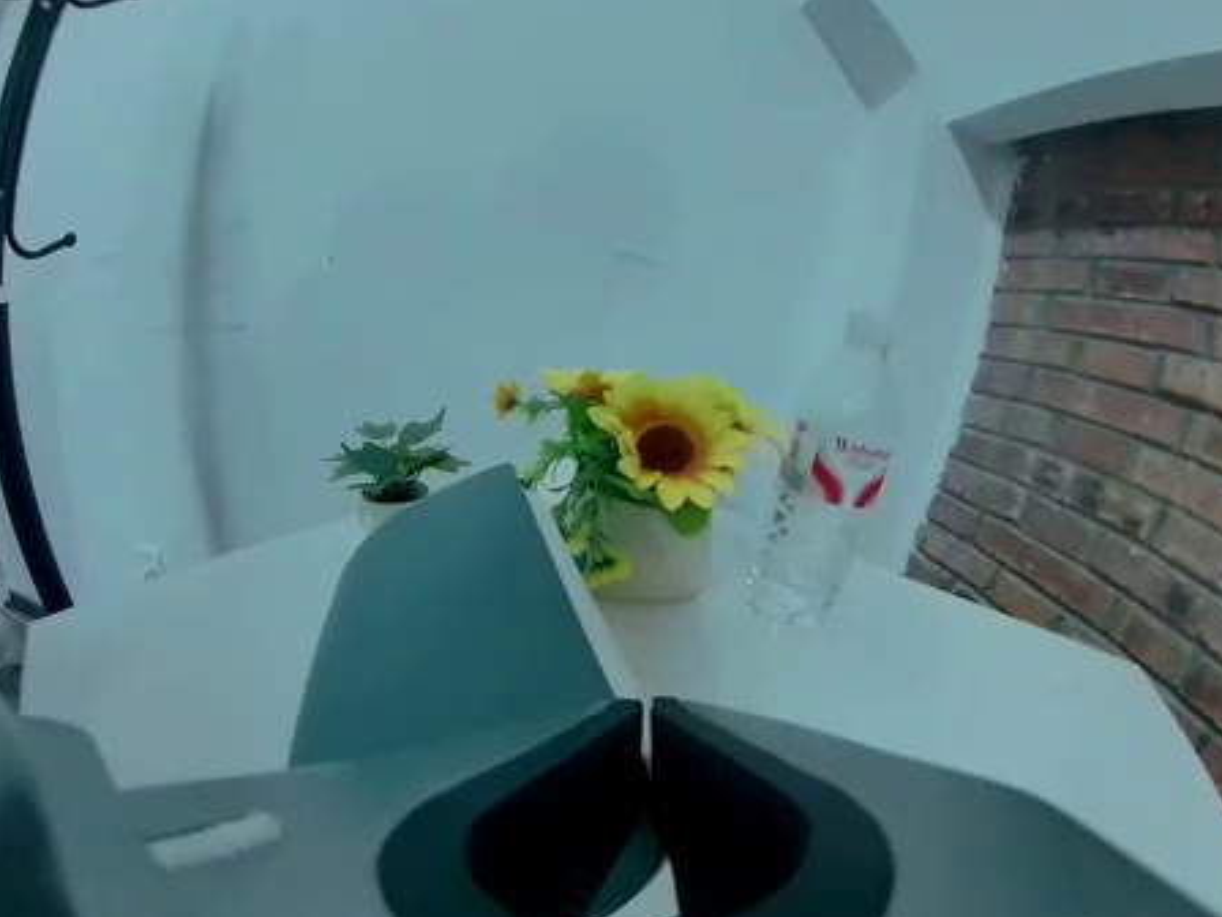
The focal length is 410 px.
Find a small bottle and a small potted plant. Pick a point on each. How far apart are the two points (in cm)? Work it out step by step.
Small bottle: at (849, 416), depth ≈ 23.1 cm
Small potted plant: at (394, 454), depth ≈ 28.5 cm
Difference across the image ≈ 31.3 cm
Depth difference = 28.5 − 23.1 = 5.4 cm
Total distance = √(difference across the image² + depth difference²) = √(31.3² + 5.4²) = 31.8 cm
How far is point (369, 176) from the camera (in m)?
0.482
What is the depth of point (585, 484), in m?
0.242
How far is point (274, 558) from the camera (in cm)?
24.9
